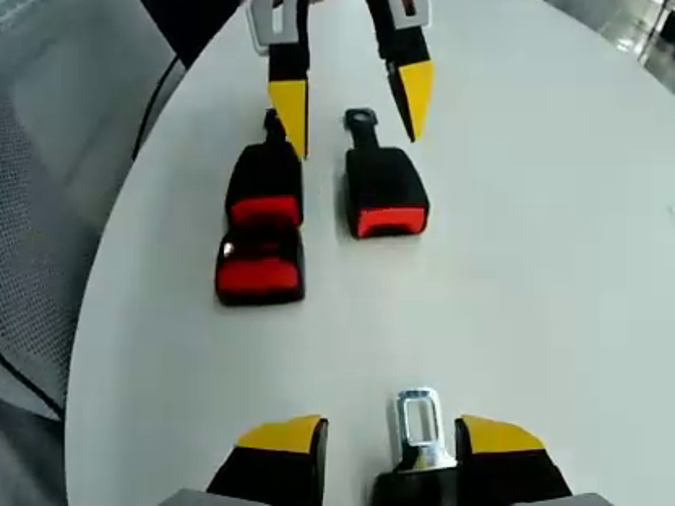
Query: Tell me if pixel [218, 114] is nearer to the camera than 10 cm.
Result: No.
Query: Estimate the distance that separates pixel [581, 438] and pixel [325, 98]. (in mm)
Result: 373 mm.
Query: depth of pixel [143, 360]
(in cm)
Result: 18.0 cm.
